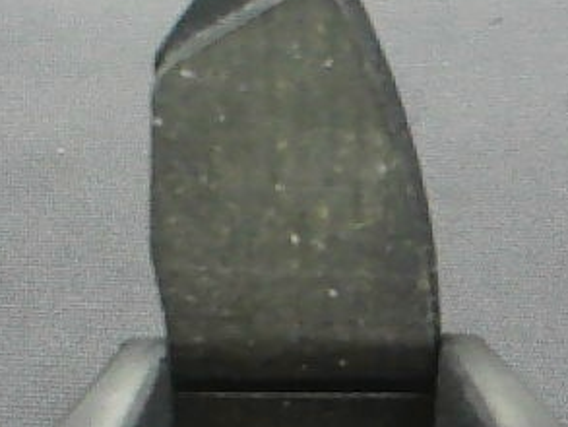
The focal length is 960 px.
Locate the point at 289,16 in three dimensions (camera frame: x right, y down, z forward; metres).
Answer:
(0.001, -0.024, 0.116)

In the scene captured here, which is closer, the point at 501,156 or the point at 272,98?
the point at 272,98

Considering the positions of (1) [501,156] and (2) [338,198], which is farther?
(1) [501,156]

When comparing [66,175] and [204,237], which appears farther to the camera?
[66,175]

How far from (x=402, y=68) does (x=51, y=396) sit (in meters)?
0.256

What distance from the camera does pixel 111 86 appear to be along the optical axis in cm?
53.7

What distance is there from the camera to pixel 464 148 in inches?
18.77

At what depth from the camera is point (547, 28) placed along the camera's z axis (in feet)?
1.762

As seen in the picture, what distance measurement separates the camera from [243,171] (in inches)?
4.60

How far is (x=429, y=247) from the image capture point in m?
0.120

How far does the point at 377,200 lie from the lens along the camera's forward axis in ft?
0.386

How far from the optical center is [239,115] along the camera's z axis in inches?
4.58

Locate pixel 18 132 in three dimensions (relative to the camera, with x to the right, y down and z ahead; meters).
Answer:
(-0.143, -0.044, 0.517)

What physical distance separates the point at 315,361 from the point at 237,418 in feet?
0.040

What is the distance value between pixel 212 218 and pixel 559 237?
34.1 centimetres

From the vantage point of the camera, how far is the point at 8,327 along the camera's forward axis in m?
0.426

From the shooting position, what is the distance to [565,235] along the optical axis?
432 millimetres

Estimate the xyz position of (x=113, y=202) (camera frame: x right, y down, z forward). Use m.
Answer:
(-0.084, -0.005, 0.472)

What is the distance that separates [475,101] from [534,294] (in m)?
0.129

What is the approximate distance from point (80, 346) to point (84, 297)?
26 millimetres

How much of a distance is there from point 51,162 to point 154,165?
39.5 cm
